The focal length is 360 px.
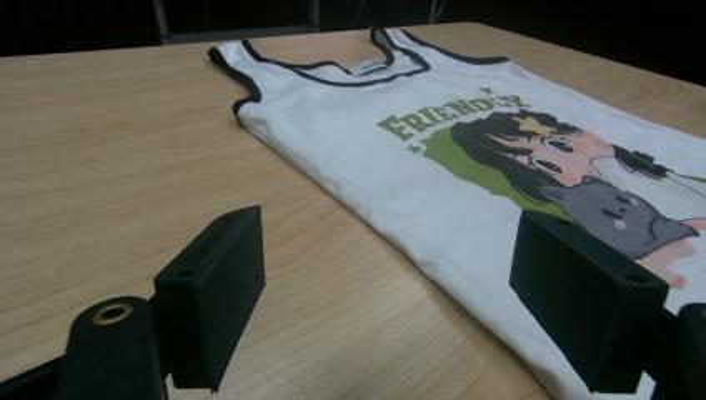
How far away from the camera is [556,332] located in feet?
0.27

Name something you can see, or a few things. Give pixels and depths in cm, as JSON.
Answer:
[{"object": "table", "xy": [107, 167], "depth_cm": 21.8}]

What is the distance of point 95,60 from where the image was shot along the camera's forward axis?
365 mm

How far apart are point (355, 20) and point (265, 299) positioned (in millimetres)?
1938

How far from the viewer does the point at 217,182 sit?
0.705 feet

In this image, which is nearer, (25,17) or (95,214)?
(95,214)

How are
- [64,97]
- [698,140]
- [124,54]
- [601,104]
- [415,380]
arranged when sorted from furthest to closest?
[124,54], [601,104], [698,140], [64,97], [415,380]

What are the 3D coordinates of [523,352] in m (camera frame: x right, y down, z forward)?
(0.066, 0.059, 0.139)

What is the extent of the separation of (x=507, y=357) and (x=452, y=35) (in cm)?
56.3

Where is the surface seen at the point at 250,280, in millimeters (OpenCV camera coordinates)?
(-26, 21, 93)

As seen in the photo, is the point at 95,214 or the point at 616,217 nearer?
the point at 95,214

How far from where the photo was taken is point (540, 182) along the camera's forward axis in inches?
9.41

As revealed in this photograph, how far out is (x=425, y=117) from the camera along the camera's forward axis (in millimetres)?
304

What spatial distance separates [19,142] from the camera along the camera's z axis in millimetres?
233

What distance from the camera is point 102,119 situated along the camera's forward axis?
0.27 meters

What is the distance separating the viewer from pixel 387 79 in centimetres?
36.8

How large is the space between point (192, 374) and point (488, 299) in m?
0.13

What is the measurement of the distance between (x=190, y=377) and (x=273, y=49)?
440 mm
